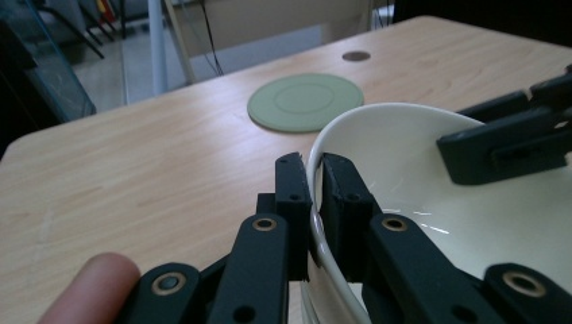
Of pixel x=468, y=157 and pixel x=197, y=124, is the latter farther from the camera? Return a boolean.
true
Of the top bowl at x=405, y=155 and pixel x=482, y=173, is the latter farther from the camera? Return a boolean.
false
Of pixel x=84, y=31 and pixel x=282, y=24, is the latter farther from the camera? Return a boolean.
false
